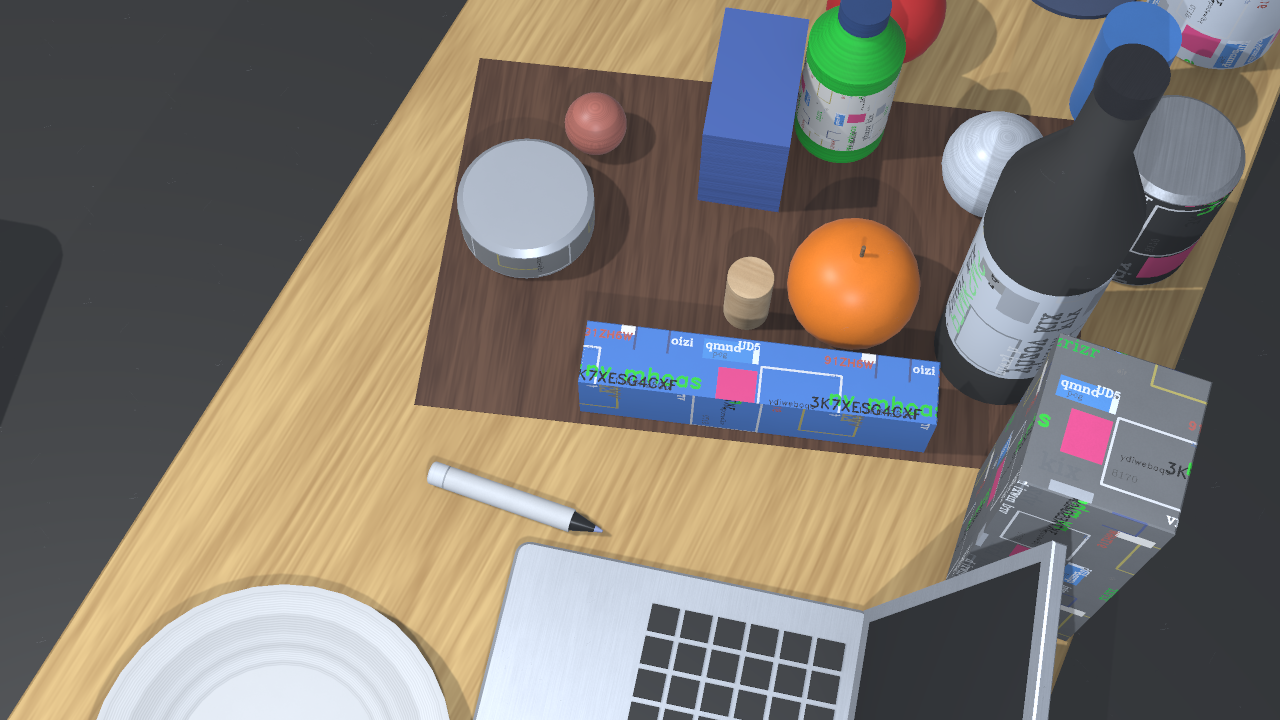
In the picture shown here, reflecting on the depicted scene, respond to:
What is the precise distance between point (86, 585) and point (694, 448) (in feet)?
3.84

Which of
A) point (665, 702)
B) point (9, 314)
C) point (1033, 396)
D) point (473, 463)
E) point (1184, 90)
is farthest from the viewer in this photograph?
point (9, 314)

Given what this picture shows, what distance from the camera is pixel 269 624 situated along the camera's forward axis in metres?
0.91

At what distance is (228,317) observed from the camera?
2.04m

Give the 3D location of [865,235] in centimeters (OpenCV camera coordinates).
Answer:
(13.2, -7.3, 94.5)

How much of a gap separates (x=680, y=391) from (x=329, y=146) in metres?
1.32

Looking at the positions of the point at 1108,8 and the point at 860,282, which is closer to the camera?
the point at 860,282

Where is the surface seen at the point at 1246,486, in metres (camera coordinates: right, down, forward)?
(0.736, 0.153, 1.956)

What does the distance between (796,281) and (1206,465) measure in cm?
118.8

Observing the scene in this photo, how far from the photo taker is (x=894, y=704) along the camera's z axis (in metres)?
0.84

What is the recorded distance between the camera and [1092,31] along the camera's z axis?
1.09 m

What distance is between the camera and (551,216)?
0.99m

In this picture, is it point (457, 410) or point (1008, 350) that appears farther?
point (457, 410)

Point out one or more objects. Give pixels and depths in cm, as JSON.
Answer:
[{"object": "box", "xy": [1087, 471], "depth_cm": 74.9}, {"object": "cylinder", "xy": [748, 293], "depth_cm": 95.9}]

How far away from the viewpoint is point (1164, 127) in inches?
36.68

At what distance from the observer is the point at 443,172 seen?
104.3 centimetres

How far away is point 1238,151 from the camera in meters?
0.93

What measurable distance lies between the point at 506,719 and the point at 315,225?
51.36 inches
